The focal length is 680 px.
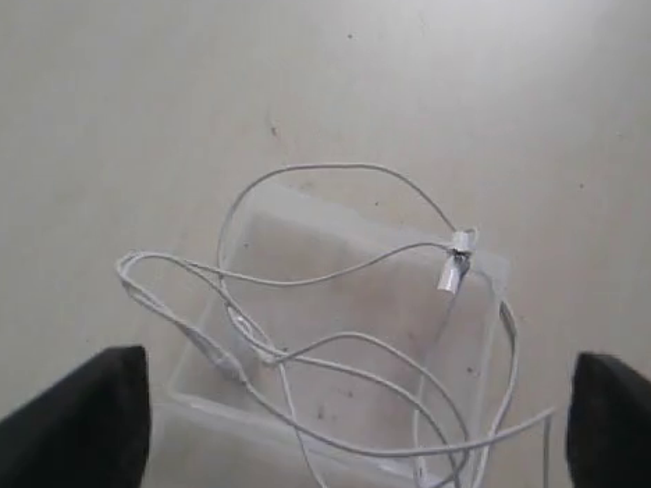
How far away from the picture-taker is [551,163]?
0.323 meters

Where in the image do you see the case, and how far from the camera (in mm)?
(379, 289), 284 mm

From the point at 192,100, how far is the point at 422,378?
0.163 meters

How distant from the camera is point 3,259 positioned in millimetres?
275

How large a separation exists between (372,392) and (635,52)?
0.795 ft

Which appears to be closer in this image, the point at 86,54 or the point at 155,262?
the point at 155,262

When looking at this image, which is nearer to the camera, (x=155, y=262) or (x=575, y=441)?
(x=575, y=441)

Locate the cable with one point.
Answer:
(351, 166)

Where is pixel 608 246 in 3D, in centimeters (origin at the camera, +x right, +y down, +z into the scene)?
(12.8, 0.1, 30.6)

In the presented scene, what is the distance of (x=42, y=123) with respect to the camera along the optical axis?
305mm

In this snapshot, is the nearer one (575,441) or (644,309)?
(575,441)

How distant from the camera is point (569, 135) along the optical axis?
33.3 cm

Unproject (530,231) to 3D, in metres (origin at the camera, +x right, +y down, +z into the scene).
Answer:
(0.093, -0.006, 0.305)

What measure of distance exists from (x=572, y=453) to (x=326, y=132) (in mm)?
223

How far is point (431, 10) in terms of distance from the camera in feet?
1.186

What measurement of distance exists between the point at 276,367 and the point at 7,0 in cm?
22.2

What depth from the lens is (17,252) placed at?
0.909ft

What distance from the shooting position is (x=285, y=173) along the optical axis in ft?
1.002

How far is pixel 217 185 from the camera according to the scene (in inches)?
11.78
